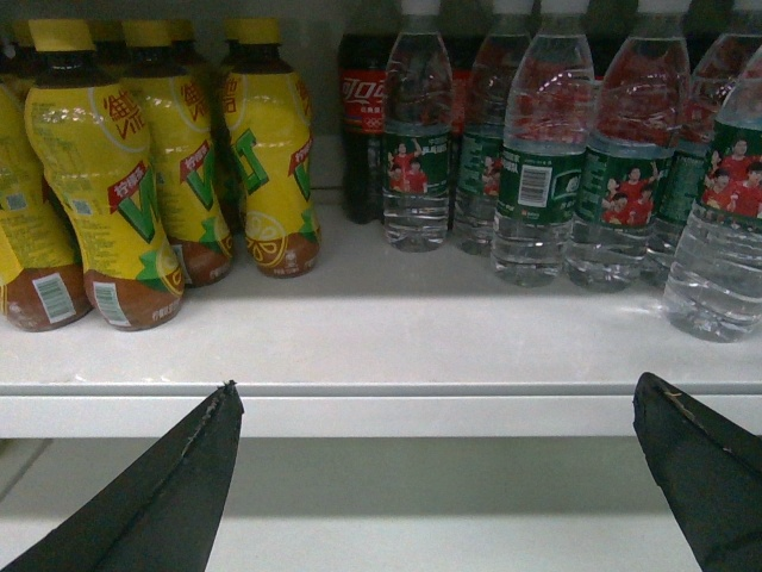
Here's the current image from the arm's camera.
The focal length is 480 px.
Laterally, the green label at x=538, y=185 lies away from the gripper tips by 107 mm right.
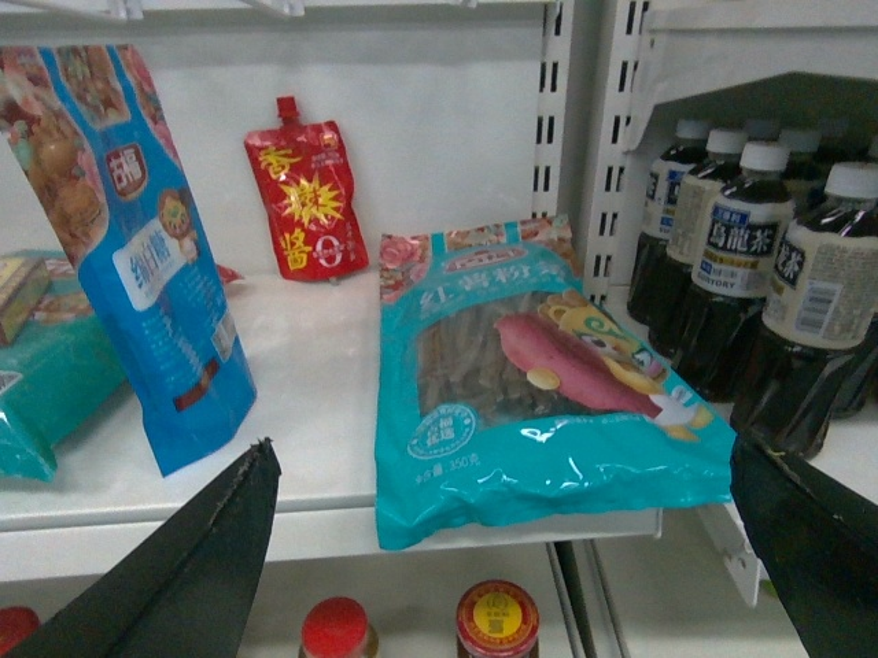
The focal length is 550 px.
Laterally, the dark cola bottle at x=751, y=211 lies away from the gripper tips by 208 mm right.
